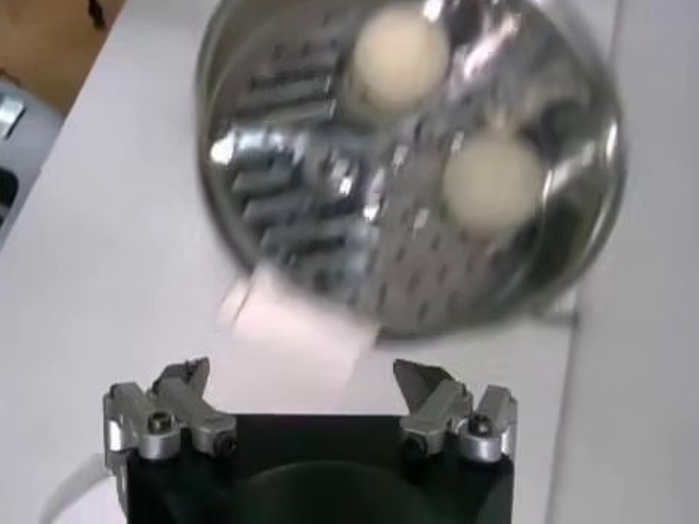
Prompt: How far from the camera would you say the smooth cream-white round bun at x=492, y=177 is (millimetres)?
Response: I'd say 344 mm.

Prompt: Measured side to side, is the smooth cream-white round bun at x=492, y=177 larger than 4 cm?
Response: yep

